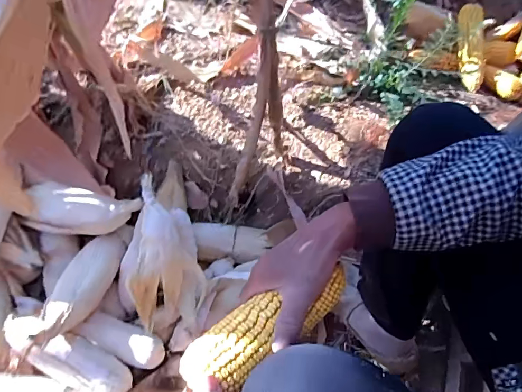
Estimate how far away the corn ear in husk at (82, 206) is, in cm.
70.4
